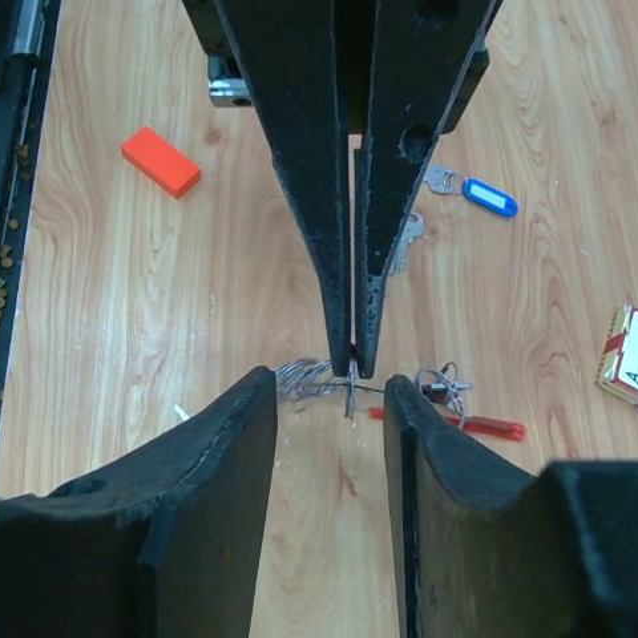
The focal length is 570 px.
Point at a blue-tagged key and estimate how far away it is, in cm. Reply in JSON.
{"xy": [480, 192], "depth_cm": 44.9}
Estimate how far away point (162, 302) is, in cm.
37.0
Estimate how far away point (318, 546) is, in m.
0.344
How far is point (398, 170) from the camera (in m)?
0.133
